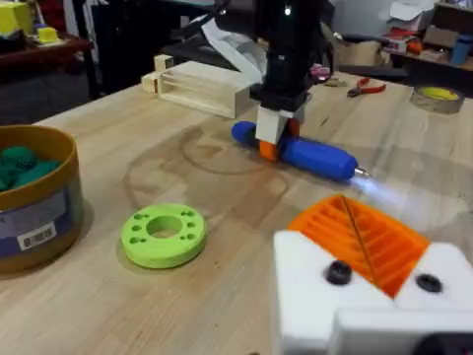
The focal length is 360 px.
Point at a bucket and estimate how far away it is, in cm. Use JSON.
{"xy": [14, 227], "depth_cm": 31.1}
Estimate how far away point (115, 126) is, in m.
0.619
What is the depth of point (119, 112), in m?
0.670
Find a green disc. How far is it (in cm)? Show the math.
Pixel: (165, 230)
Opposite edges: (121, 235), (204, 235)
Span in the image = 204 - 121 = 83 px
Real span ≈ 8.5 cm
Distance from the camera = focal length · real span / span in the image = 360 · 8.5 / 83 = 36.9 cm
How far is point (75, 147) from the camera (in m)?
0.363
